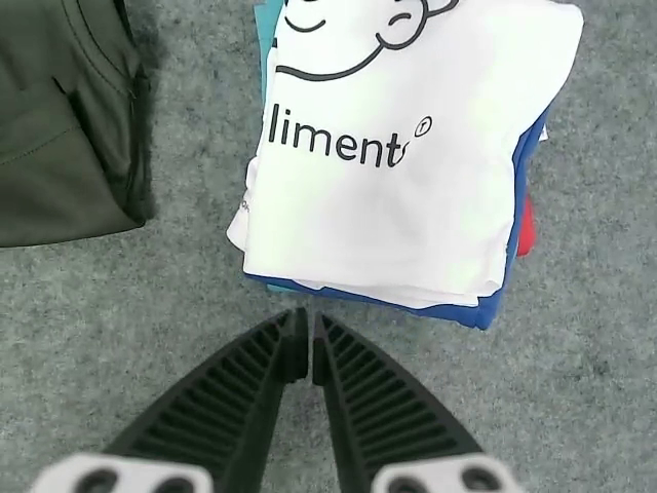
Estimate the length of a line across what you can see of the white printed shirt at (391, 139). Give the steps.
Real size ≈ 13.4 cm
Edge pixels: (263, 113), (526, 167)
Apparent size = √((526 - 263)² + (167 - 113)²) = 268 px
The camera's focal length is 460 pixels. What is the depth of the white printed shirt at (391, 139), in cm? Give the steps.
Distance = focal length · real size / apparent size = 460 · 13.4 / 268 = 23.0 cm
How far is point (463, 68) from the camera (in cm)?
22.3
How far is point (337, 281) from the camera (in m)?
0.23
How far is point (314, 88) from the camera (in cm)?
22.5
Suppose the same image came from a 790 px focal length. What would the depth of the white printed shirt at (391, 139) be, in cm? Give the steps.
Distance = focal length · real size / apparent size = 790 · 13.4 / 268 = 39.5 cm
